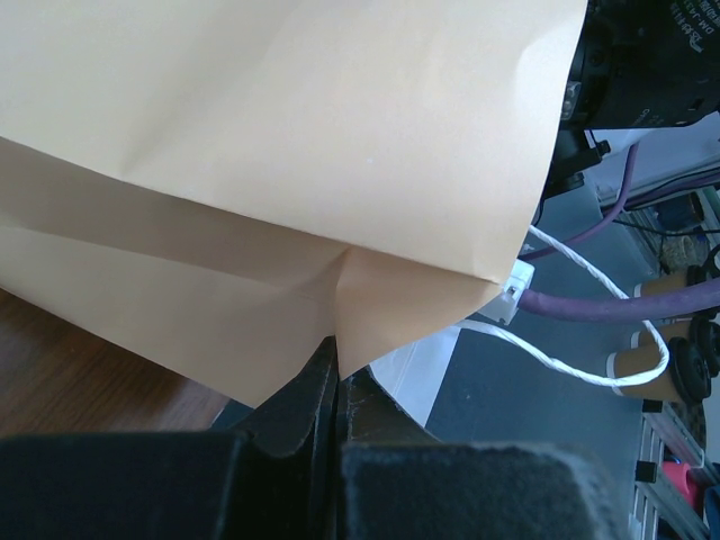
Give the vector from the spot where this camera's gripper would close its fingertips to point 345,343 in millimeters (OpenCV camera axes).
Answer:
(3, -7, -38)

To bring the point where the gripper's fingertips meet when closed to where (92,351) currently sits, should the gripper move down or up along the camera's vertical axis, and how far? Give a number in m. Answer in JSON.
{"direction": "down", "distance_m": 0.021}

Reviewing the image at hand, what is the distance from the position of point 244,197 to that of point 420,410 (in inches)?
13.13

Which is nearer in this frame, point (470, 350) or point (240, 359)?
point (240, 359)

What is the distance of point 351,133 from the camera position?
93 millimetres

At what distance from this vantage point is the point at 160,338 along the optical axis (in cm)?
17.0

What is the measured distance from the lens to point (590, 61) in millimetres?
164

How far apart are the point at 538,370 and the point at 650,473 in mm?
268

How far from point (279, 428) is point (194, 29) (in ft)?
0.31

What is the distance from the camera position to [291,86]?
0.10 m

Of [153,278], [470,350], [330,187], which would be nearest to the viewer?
[330,187]

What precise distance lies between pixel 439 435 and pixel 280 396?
0.34 metres

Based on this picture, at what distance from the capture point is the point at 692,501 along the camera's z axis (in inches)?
26.86

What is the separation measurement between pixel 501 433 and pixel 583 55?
0.39 meters

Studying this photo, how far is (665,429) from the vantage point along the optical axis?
0.68m

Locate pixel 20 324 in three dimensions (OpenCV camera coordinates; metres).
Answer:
(-0.188, 0.028, 0.235)

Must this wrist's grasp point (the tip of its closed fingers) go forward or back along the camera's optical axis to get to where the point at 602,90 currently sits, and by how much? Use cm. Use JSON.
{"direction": "forward", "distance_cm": 2.3}

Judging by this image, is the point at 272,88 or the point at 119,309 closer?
the point at 272,88

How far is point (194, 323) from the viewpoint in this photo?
16.0 cm

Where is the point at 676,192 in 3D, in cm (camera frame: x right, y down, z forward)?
(48.5, -12.7, 68.0)

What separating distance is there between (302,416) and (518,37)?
0.09m

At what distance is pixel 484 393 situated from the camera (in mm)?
454

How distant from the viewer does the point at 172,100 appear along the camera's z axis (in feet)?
0.33

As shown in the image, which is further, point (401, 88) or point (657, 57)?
point (657, 57)

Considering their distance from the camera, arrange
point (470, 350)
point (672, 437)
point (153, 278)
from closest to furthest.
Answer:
point (153, 278)
point (470, 350)
point (672, 437)

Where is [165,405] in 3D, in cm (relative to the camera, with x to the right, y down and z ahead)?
(-12.5, 8.2, 27.1)

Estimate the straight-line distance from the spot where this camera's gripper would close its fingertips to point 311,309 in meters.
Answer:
0.02
